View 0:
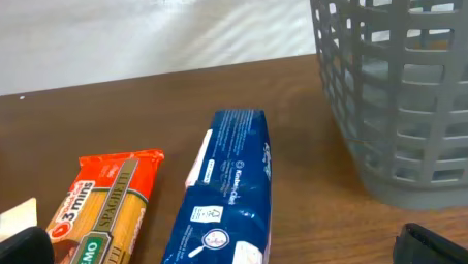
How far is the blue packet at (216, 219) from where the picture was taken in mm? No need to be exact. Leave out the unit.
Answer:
232
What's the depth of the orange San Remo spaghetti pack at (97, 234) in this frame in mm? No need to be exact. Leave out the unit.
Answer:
289
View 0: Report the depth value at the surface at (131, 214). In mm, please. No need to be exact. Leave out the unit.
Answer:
313
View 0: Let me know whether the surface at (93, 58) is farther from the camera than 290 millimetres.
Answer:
yes
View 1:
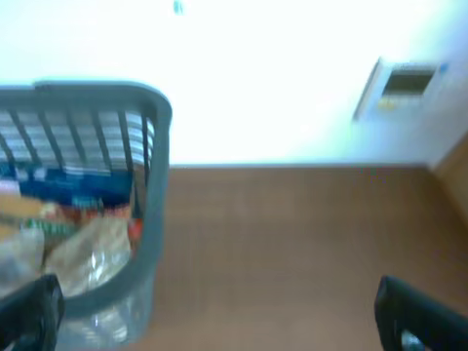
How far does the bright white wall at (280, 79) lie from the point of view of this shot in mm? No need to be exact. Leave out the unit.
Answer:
575
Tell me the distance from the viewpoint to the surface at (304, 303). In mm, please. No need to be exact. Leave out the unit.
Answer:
522
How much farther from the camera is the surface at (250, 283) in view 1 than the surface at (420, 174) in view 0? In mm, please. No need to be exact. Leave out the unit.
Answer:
269
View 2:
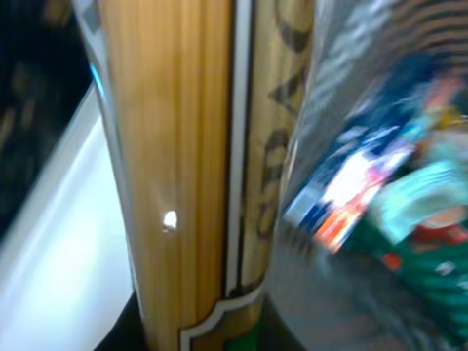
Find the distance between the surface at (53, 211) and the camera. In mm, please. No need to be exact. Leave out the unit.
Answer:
374
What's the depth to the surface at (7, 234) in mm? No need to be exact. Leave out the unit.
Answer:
381
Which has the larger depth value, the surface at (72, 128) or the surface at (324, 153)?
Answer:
surface at (324, 153)
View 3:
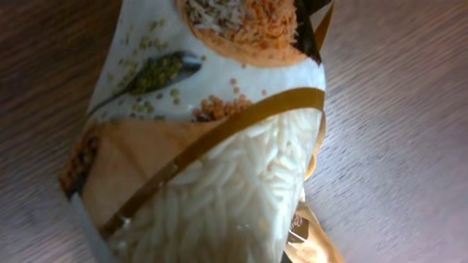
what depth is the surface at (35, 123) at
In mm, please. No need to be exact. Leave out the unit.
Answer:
75
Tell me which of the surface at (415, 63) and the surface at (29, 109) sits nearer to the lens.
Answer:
surface at (29, 109)
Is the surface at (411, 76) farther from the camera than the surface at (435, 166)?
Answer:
no
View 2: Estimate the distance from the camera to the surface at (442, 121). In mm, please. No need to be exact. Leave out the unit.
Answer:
390
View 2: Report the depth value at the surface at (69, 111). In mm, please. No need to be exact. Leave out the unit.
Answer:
386
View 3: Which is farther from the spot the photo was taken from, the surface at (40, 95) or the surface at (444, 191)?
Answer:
surface at (444, 191)
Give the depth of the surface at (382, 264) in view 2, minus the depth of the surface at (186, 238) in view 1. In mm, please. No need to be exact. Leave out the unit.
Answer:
-153
